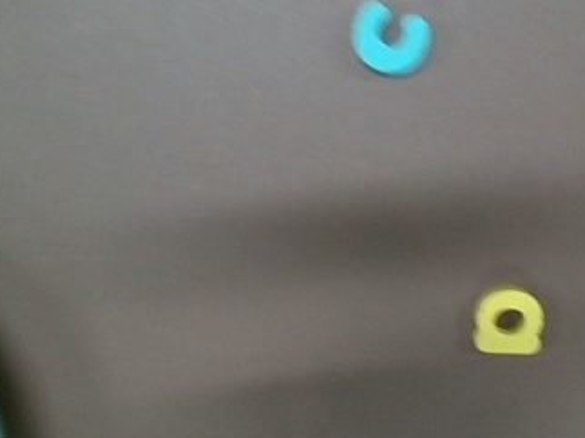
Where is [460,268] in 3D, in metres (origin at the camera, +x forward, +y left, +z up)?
(0.257, -0.063, -0.019)

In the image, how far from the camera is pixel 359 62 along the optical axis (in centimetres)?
24.8

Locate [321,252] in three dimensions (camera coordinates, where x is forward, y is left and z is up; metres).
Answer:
(0.262, -0.011, -0.012)

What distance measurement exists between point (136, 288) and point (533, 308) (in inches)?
5.82

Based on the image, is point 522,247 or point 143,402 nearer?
point 522,247

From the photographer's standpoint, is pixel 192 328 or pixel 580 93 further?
pixel 192 328

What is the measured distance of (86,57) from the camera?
0.257 metres

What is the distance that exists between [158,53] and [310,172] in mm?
67

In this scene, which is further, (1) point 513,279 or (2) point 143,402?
(2) point 143,402

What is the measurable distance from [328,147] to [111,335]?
0.109 metres

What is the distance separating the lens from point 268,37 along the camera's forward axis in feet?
0.819

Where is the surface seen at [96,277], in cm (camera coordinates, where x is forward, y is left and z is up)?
(27.2, 7.1, -2.2)

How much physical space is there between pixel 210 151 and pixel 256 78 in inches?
1.20

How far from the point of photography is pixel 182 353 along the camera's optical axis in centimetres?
27.4

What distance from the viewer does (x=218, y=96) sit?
0.255 meters

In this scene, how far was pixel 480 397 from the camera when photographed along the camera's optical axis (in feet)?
0.872

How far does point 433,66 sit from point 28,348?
18.4cm

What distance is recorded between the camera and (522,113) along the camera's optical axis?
245mm

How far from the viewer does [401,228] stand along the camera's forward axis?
10.12 inches

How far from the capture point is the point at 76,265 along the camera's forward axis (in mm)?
272

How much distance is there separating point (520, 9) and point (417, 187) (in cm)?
7.2
